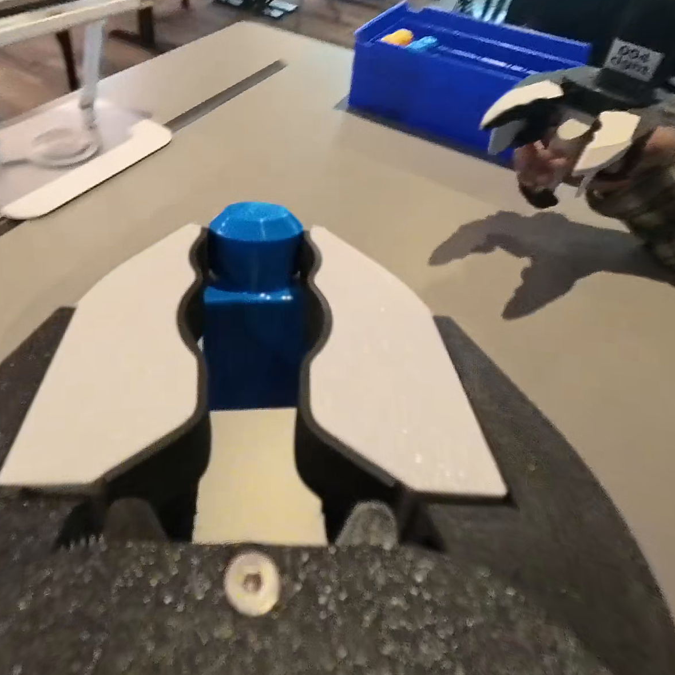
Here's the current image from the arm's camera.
The camera is separated from the spot at pixel (654, 21) by 15.0 inches.
The 3D distance between the spot at pixel (384, 277) and the spot at pixel (654, 21) comes to 17.2 inches.
The distance from the spot at pixel (575, 436) to the spot at pixel (310, 125) is 18.3 inches.
The camera sees the spot at pixel (384, 277) at a depth of 4.2 inches.
In this image, the depth of the spot at pixel (575, 436) is roughly 15.1 inches.
In this image, the depth of the spot at pixel (30, 665) is roughly 1.7 inches.
The camera sees the spot at pixel (55, 321) at a depth of 3.2 inches.
The straight-line distance between the spot at pixel (30, 665) and the spot at pixel (55, 321) is 2.2 inches.
